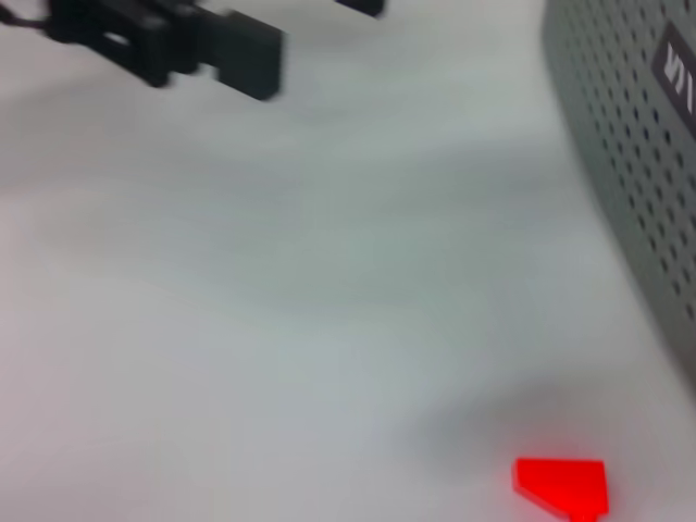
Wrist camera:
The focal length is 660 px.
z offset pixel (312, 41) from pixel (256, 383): 10cm
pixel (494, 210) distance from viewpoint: 33cm
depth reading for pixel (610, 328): 29cm
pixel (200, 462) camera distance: 28cm
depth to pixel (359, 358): 30cm
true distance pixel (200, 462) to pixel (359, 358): 8cm
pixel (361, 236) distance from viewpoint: 33cm
